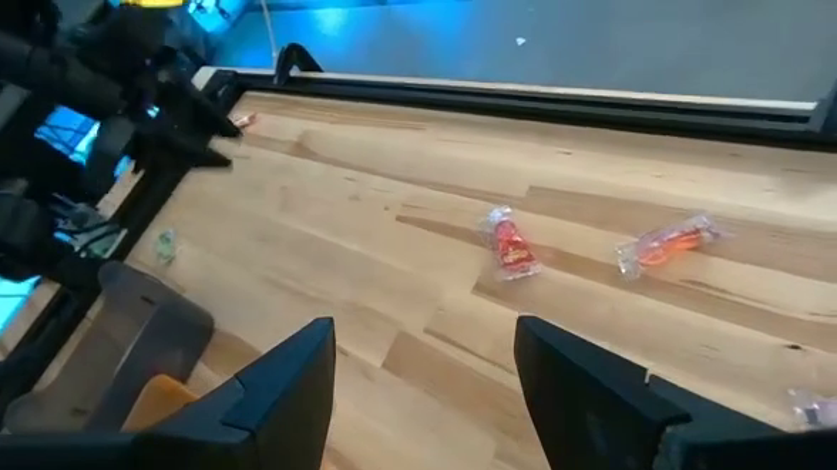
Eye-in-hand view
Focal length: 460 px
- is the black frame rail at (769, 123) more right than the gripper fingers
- Yes.
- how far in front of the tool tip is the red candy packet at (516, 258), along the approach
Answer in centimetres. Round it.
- The red candy packet at (516, 258) lies ahead of the gripper tips, along the gripper axis, by 26 cm.
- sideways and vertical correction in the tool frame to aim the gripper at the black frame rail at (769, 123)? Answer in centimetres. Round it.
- The sideways and vertical offset from the gripper's axis to the black frame rail at (769, 123) is 27 cm right and 3 cm up.
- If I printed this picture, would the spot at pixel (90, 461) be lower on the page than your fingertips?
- Yes.
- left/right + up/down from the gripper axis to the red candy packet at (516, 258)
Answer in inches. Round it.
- To center the red candy packet at (516, 258) on the tool axis, the gripper moves 4 in right and 3 in down.
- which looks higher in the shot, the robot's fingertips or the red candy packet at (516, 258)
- In the shot, the red candy packet at (516, 258) appears higher than the robot's fingertips.
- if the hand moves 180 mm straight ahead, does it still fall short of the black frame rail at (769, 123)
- Yes.
